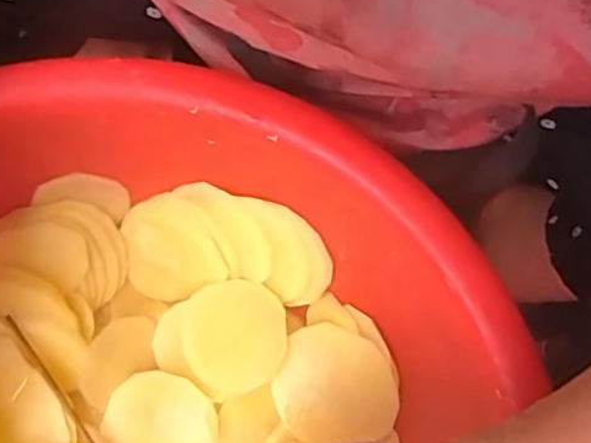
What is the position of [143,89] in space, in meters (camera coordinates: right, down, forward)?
(-0.068, -0.059, 0.308)

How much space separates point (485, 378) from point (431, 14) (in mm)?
180

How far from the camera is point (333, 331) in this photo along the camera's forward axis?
0.36 meters

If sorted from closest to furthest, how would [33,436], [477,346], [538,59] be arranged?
[538,59] → [477,346] → [33,436]

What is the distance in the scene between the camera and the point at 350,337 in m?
0.36

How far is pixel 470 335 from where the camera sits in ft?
1.00

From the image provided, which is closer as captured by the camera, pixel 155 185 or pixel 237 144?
pixel 237 144

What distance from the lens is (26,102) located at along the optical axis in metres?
0.30

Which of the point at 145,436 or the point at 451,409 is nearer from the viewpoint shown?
the point at 451,409

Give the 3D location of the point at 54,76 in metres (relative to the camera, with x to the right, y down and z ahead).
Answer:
(-0.106, -0.064, 0.302)

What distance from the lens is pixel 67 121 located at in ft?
1.03

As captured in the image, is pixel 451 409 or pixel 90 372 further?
pixel 90 372

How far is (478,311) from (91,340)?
19.8cm

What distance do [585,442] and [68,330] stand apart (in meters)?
0.25

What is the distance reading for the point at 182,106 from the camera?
31.0 cm

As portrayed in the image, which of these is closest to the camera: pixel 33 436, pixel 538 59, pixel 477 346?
pixel 538 59

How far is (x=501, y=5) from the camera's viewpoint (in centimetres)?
17.1

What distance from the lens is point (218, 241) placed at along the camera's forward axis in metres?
0.37

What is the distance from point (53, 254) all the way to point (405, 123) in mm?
191

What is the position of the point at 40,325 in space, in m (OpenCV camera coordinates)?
(-0.131, 0.053, 0.354)

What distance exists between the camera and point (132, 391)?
0.36 meters

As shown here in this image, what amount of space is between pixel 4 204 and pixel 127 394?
116 millimetres

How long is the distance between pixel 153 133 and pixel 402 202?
0.12 meters
